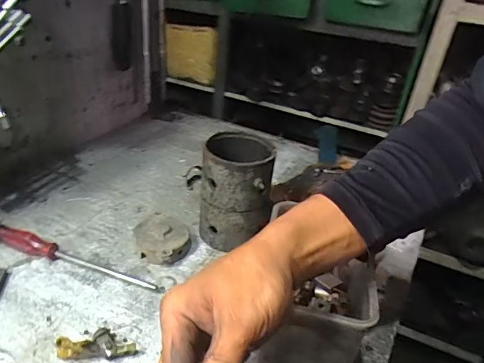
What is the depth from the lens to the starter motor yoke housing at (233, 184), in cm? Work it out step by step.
Edges: (236, 131), (228, 252)
Actual size across the view ≈ 15.7 cm
Size in pixels = √((236 − 228)² + (252 − 131)²) = 121 px
Focal length ≈ 430 px
Distance = focal length × actual size ÷ size in pixels = 430 × 15.7 ÷ 121 = 55.8 cm
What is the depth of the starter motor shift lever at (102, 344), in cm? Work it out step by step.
Edges: (58, 358), (133, 342)
Actual size across the view ≈ 7.4 cm
Size in pixels = √((133 − 58)² + (358 − 342)²) = 77 px
Distance = focal length × actual size ÷ size in pixels = 430 × 7.4 ÷ 77 = 41.3 cm
